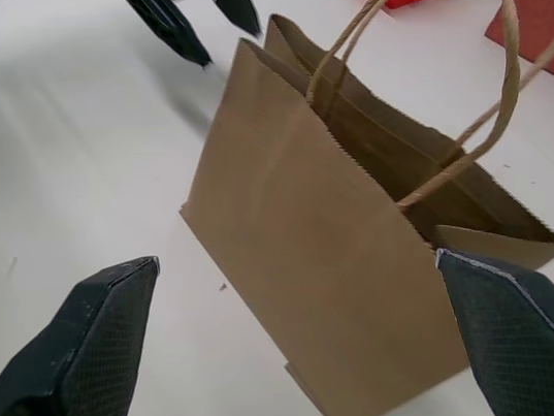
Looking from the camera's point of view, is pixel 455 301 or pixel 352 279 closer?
pixel 455 301

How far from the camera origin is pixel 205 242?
0.289m

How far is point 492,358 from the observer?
0.260 feet

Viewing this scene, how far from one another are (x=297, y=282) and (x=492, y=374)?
0.487 feet

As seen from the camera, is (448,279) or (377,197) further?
(377,197)

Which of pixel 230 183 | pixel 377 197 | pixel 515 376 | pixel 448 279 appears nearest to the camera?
pixel 515 376

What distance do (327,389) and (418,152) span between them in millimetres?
141

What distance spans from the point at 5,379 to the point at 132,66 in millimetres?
378

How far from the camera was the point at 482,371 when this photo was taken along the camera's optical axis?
0.084m

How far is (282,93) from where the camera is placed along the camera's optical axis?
0.195m

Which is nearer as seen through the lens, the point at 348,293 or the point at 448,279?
the point at 448,279

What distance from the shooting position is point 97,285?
7.4 centimetres

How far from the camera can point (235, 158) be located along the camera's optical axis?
0.769 ft

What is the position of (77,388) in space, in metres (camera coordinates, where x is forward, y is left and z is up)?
(0.058, 0.030, -0.027)

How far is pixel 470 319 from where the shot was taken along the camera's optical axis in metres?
0.089

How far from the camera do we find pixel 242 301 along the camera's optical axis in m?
0.274

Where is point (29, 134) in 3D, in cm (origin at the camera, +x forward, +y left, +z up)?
(32.3, 20.2, 6.0)

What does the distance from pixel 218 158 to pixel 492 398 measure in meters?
0.197

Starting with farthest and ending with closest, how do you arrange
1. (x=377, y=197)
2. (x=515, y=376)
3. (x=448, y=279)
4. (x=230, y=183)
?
(x=230, y=183) > (x=377, y=197) > (x=448, y=279) > (x=515, y=376)

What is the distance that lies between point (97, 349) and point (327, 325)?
16.5cm

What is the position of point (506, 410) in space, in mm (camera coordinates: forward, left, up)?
(75, -43, -38)

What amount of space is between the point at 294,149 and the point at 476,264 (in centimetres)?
12.2

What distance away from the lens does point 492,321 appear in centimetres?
8.0
